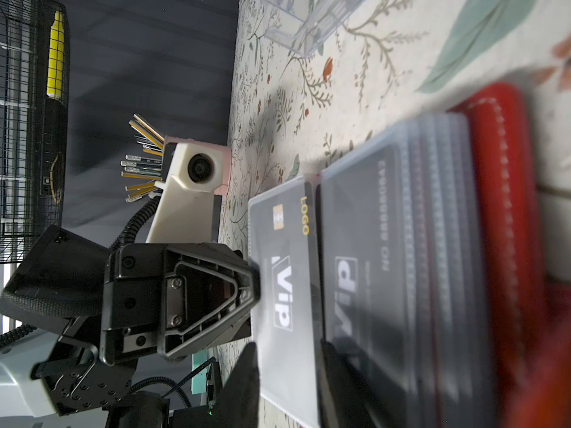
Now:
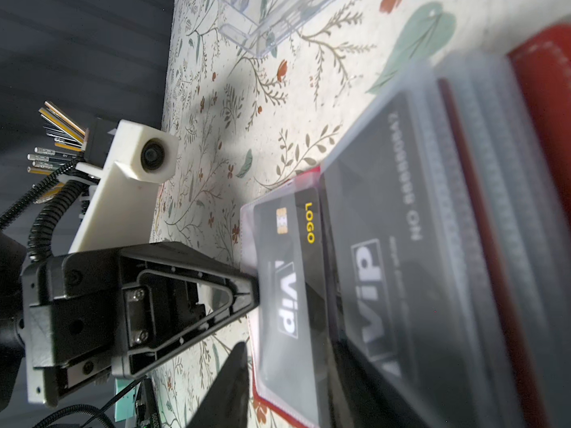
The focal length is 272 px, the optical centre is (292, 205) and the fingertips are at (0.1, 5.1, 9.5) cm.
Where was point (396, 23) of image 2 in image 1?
[453, 2]
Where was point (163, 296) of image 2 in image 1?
[198, 288]
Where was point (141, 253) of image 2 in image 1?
[181, 248]
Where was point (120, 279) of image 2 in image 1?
[164, 269]
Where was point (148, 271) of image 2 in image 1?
[182, 263]
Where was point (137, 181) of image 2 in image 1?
[189, 190]
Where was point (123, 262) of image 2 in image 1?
[168, 255]
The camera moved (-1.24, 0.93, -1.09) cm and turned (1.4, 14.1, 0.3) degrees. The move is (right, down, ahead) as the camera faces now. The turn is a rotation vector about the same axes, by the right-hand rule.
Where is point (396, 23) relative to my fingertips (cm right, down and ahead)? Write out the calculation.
In image 1: (453, 2)
Lens distortion: small
Without the rotation = (453, 2) rotated by (-1.4, -14.1, -0.3) degrees = (370, 31)
Parallax in x = 370 - 396 = -26 px
Pixels from centre = 370 - 292 = 78 px
Depth = (focal length · move right - pixels from centre · move ahead) / parallax = (272 · (-1.24) - 78 · (-1.09)) / (-26) = (-337.28 - (-85.02)) / (-26) = -252.26 / (-26) = 9.7 cm
Right of the camera ≈ 3.7 cm
Down from the camera ≈ -6.1 cm
Offset = (right, down, depth) - fingertips = (3.7, -6.1, 9.7) - (0.1, 5.1, 9.5) = (3.6, -11.2, 0.2) cm
Between the fingers? no
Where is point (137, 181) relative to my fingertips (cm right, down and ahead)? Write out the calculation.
In image 1: (189, 190)
Lens distortion: small
Without the rotation = (189, 190) rotated by (-1.4, -14.1, -0.3) degrees = (103, 196)
Parallax in x = 103 - 137 = -34 px
Pixels from centre = 103 - 292 = -189 px
Depth = (focal length · move right - pixels from centre · move ahead) / parallax = (272 · (-1.24) - (-189) · (-1.09)) / (-34) = (-337.28 - 206.01) / (-34) = -543.29 / (-34) = 16.0 cm
Right of the camera = (x - centre x) · depth / focal length = (137 - 292) · 16.0 / 272 = -9.1 cm
Down from the camera = (y - centre y) · depth / focal length = (181 - 205) · 16.0 / 272 = -1.4 cm
Offset = (right, down, depth) - fingertips = (-9.1, -1.4, 16.0) - (0.1, 5.1, 9.5) = (-9.2, -6.5, 6.5) cm
Between the fingers? no
